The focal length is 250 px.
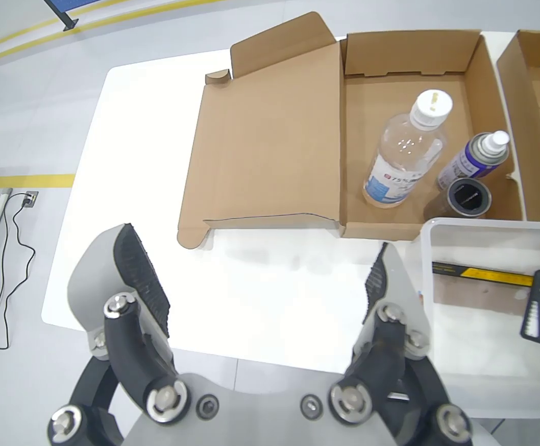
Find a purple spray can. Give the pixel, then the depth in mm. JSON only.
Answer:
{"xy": [471, 159], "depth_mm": 287}

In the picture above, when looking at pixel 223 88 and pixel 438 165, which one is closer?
pixel 438 165

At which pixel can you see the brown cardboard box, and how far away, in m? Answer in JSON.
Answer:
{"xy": [407, 55], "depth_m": 0.400}

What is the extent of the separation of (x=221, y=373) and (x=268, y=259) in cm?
89.3

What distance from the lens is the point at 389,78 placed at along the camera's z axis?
434mm

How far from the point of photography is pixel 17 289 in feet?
4.48

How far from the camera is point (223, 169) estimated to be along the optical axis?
0.43m

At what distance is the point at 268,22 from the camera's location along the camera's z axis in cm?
164.9

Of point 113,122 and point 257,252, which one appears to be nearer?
point 257,252

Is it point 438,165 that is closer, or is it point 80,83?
point 438,165

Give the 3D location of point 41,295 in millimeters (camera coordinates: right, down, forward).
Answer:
(-1334, 416, 1322)

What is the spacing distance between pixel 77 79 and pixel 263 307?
2473 millimetres

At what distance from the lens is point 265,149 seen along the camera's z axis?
0.40 meters

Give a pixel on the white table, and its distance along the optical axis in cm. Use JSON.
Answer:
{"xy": [137, 116], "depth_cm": 52.7}

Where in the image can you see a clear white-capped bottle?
(407, 151)

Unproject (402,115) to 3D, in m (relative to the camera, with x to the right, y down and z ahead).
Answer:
(0.134, -0.108, 0.246)

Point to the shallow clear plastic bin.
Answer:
(468, 225)

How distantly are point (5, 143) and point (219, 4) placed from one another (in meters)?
2.02

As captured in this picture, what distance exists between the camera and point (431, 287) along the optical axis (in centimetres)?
25.0

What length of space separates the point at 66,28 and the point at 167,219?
121.58 inches

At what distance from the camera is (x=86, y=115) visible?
67.20 inches

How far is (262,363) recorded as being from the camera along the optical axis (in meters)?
1.00
